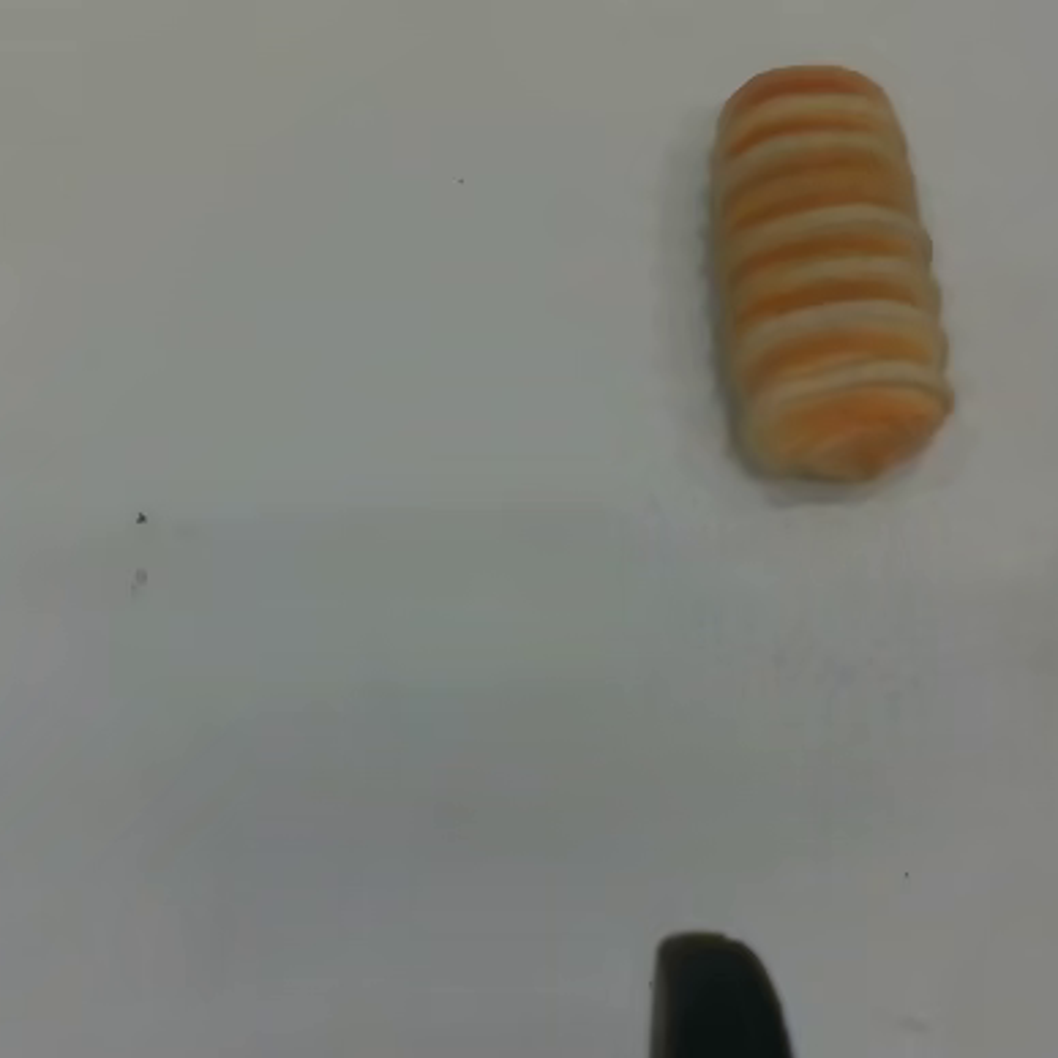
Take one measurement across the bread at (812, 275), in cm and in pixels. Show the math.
Real size ≈ 6.1 cm
Edges: (717, 291), (927, 257)
Apparent size = √((927 - 717)² + (291 - 257)²) = 213 px
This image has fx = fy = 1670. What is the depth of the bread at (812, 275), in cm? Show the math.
Depth = focal length · real size / apparent size = 1670 · 6.1 / 213 = 47.8 cm
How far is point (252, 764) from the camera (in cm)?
46.1
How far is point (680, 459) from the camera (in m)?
0.50
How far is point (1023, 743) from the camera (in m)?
0.46
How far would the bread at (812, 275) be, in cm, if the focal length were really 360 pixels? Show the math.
Depth = focal length · real size / apparent size = 360 · 6.1 / 213 = 10.3 cm
